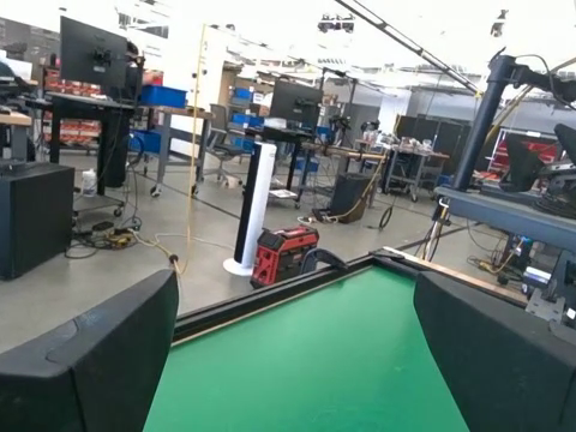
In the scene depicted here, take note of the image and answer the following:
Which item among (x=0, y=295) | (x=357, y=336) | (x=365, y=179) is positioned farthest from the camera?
(x=365, y=179)

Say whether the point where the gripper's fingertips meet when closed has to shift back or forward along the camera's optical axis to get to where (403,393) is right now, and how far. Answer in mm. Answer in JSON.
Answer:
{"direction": "forward", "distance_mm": 320}

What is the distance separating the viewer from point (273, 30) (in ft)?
17.733

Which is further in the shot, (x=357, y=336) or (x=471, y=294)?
(x=357, y=336)

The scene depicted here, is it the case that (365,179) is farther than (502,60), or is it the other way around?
(365,179)

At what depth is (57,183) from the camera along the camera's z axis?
2.270 m

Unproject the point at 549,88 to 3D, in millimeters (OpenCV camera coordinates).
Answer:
(716, -352, 1112)

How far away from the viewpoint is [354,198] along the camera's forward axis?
4.336 metres

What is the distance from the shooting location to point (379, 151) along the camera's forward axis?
5.320m

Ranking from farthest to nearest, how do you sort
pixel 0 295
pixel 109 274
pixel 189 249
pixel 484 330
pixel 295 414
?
1. pixel 189 249
2. pixel 109 274
3. pixel 0 295
4. pixel 295 414
5. pixel 484 330

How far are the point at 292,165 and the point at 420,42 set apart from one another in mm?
2440

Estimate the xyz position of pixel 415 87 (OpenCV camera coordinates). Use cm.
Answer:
(175.4, -178.3, 549.4)

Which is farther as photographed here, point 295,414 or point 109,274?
point 109,274

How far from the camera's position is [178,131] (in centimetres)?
410.5

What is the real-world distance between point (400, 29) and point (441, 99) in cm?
108.9

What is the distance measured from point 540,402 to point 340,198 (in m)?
4.316

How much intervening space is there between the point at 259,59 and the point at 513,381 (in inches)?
230.01

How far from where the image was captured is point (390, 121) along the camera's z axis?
18.246 ft

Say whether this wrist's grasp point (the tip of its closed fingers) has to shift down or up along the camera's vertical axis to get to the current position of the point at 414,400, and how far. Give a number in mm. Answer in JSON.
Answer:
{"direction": "down", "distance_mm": 178}

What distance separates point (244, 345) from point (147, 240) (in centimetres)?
264.7

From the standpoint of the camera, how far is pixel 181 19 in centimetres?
474.6

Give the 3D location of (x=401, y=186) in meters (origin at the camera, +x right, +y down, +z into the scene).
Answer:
(1.637, -0.427, 5.779)

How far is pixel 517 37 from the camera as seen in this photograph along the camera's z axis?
4.931 meters

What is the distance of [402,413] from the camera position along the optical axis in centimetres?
39.9

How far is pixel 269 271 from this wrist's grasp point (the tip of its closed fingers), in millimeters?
2375

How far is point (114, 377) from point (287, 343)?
432 millimetres

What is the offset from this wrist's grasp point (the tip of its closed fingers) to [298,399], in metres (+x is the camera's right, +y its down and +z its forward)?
(0.007, 0.163, 0.277)
